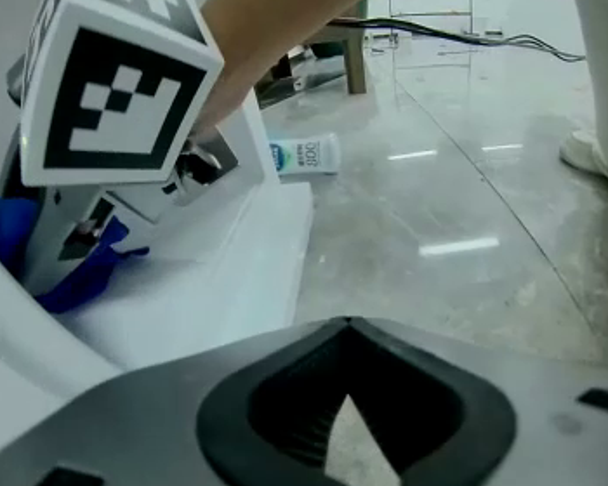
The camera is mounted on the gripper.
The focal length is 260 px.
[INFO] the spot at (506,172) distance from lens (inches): 13
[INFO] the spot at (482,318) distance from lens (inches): 8
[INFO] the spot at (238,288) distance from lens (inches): 9
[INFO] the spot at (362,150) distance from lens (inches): 18
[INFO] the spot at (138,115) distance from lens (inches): 3
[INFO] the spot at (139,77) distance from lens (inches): 3
